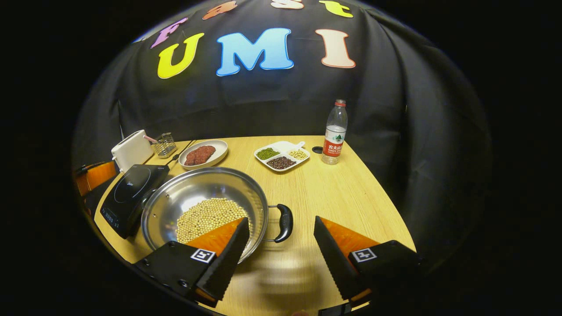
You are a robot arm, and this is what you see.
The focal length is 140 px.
Guess how far the steel pot seen at (193, 188) is from the lens. I need it in millimeters.
Roughly 293 mm.
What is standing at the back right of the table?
It is a clear plastic bottle with a red and white label.
By how much does the camera's distance to the spot at pixel (268, 65) exceed its distance to the spot at pixel (358, 188)? I need it in millimeters.
Roughly 147 mm.
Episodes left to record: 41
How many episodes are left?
41 episodes
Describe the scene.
A two-jawed gripper reaches over a light wooden table set with cooking items and food. Behind the table hangs a dark cloth with colorful letters on it.
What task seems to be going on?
Preparing or cooking food
